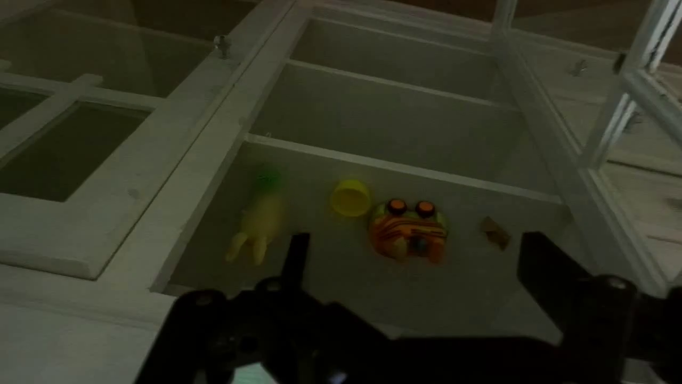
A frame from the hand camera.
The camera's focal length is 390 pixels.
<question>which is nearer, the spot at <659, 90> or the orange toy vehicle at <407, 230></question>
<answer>The spot at <659, 90></answer>
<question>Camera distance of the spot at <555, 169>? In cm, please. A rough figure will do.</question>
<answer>58 centimetres</answer>
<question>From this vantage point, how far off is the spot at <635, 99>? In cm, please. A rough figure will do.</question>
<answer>41 centimetres</answer>
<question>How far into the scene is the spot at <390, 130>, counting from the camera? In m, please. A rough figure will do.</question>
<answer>0.85 metres</answer>
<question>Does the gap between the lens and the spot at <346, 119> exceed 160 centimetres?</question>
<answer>No</answer>
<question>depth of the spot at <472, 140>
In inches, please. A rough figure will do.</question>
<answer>33 inches</answer>
